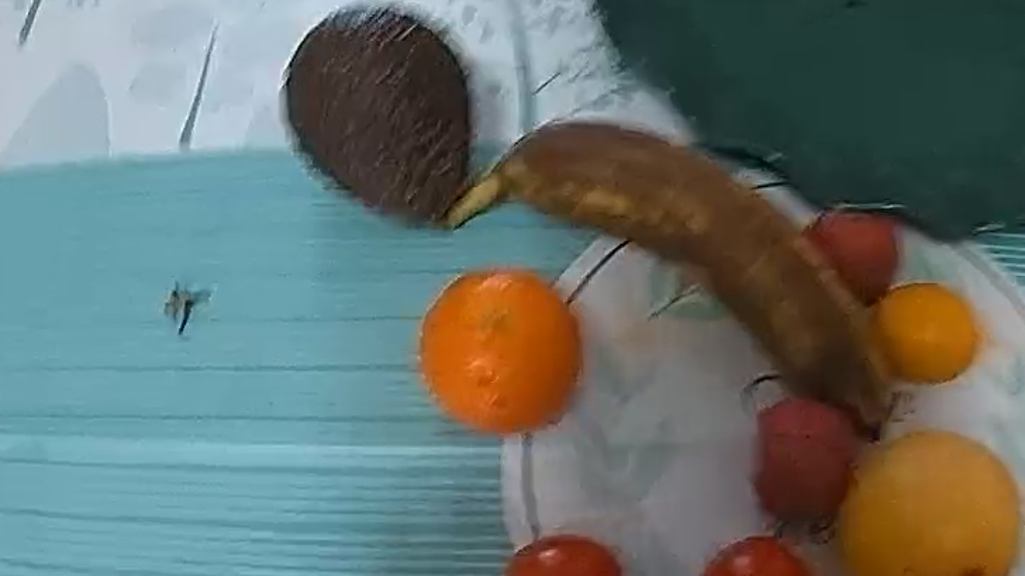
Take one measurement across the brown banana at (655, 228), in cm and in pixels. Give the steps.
Real span ≈ 12.6 cm
Edges: (504, 155), (870, 333)
Span in pixels = sqrt((870 - 504)^2 + (333 - 155)^2) = 407 px
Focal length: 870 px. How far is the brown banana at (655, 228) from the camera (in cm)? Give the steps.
Depth = focal length * real span / span in pixels = 870 * 12.6 / 407 = 26.9 cm
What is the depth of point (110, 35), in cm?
33.2
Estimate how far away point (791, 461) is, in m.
0.222
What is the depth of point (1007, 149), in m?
0.289
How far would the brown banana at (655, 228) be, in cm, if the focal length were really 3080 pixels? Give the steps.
Depth = focal length * real span / span in pixels = 3080 * 12.6 / 407 = 95.4 cm
